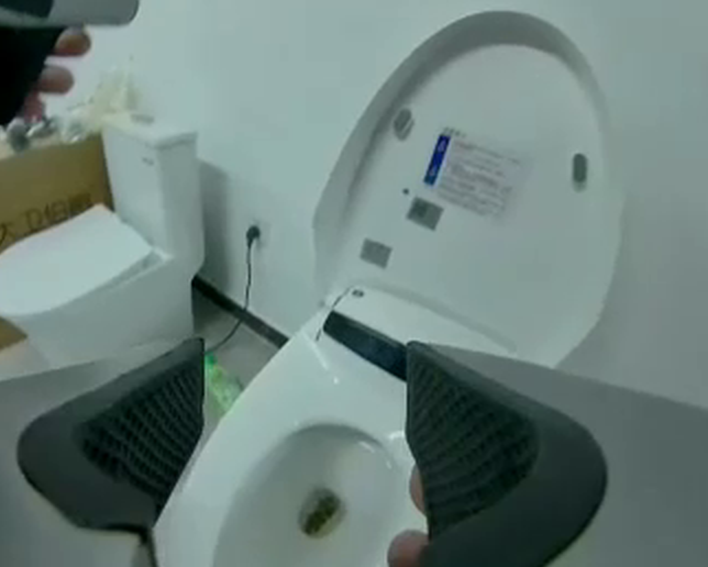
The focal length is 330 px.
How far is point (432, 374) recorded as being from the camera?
9.0 cm

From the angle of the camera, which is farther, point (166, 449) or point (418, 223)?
point (418, 223)

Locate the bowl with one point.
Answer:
[264,519]

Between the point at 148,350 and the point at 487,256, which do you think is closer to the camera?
the point at 148,350

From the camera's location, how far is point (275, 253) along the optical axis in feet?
2.923

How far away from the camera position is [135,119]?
0.687 meters

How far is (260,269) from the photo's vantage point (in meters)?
0.960

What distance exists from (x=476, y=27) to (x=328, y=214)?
36.1 cm

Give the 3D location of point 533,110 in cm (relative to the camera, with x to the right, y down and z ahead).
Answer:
(25.1, -21.6, 38.5)

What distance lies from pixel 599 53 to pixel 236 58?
723mm

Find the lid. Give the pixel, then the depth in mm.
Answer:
(489, 194), 456 mm

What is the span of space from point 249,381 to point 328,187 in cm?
73.5

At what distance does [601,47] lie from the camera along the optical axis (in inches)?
12.83

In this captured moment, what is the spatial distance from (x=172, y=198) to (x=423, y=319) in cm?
63.7

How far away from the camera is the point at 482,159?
441 mm

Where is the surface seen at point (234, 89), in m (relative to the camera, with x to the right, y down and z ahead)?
(-0.288, -0.462, 0.669)

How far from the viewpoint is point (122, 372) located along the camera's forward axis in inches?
2.68

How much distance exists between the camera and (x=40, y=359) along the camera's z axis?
85.1 cm

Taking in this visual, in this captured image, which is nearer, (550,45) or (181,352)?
(181,352)
